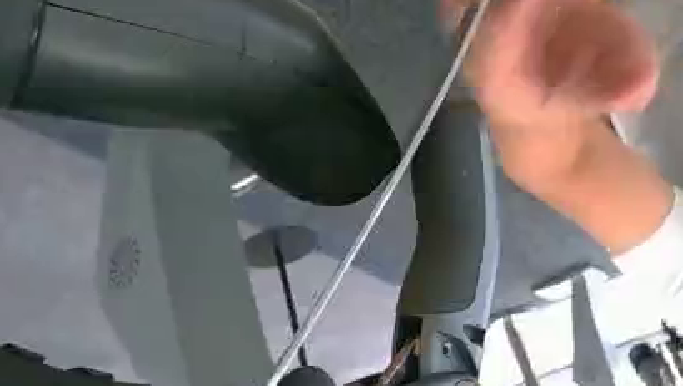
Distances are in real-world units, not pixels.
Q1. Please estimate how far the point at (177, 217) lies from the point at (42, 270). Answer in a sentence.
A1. I'd say 1.13 metres.

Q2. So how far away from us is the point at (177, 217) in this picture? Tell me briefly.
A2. 1.30 metres from the camera.

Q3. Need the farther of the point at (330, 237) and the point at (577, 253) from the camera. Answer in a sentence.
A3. The point at (577, 253) lies farther out.

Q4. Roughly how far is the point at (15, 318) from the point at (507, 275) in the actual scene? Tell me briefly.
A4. About 2.14 metres, straight-line.

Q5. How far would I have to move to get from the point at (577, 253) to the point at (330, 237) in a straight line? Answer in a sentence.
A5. My estimate is 1.45 metres.

